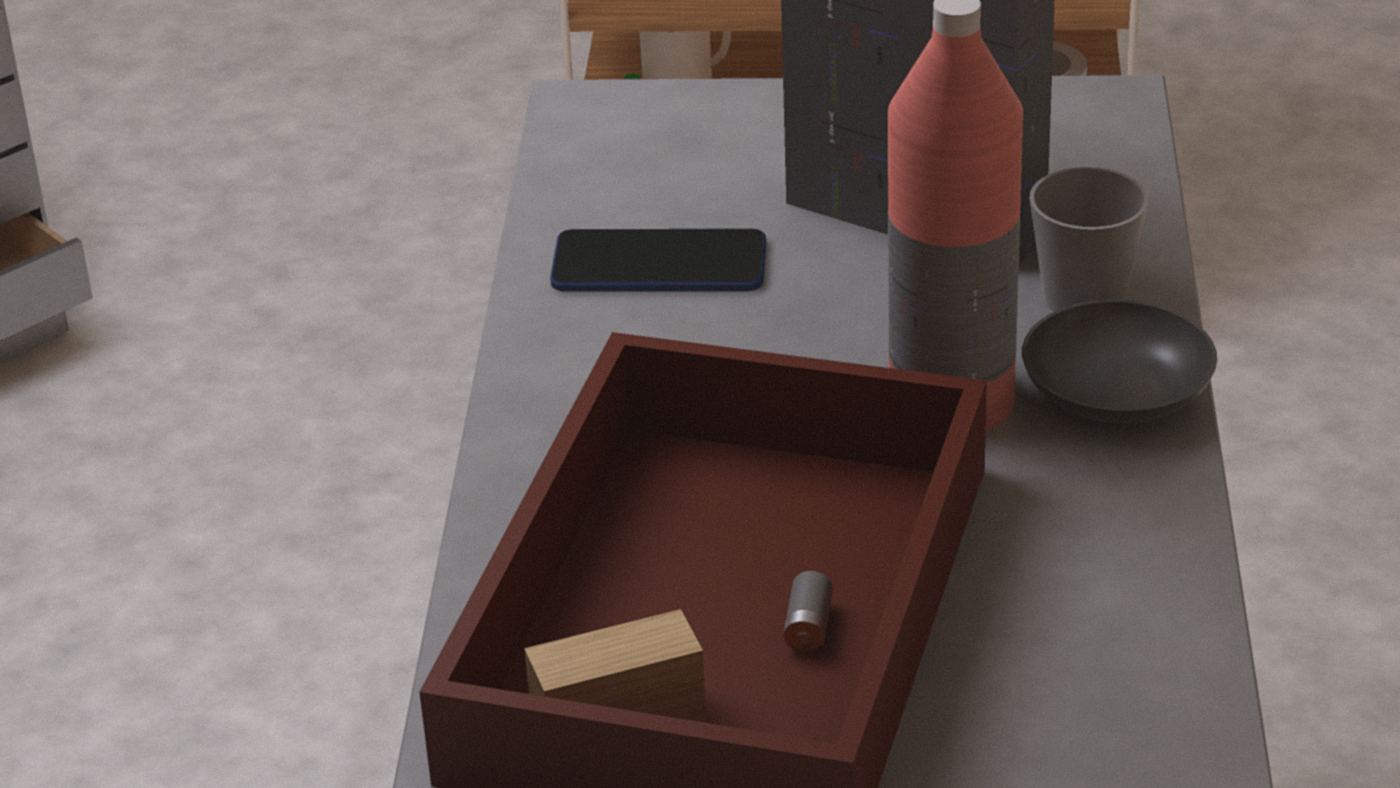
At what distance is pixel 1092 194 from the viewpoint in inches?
84.62

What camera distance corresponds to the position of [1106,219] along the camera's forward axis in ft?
7.067

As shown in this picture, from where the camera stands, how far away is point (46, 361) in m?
3.653

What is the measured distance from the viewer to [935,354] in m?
1.991

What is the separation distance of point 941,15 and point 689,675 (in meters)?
0.453

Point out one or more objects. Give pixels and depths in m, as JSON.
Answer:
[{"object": "phone", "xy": [658, 260], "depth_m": 2.208}, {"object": "battery", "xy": [808, 612], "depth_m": 1.836}]

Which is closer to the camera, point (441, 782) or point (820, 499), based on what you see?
point (441, 782)

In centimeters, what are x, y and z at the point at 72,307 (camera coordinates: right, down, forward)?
(-79.8, -11.0, 375.0)

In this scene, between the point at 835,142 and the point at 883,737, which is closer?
the point at 883,737

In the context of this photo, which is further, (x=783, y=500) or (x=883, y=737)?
(x=783, y=500)

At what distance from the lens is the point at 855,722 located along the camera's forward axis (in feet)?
5.524

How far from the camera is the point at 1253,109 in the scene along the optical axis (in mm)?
4036

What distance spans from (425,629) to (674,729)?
25.9 centimetres

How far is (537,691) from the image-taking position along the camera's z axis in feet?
5.768

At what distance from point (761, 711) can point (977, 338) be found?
1.081 ft

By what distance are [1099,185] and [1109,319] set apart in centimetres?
10.9

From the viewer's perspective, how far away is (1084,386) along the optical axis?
6.768ft

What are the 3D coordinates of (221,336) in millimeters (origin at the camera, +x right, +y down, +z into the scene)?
(-598, -72, 3683)
